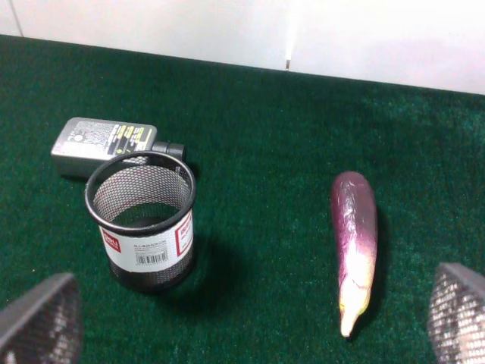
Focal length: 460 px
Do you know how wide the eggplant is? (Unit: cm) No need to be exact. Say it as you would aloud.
four centimetres
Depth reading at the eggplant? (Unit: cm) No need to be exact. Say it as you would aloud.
forty-three centimetres
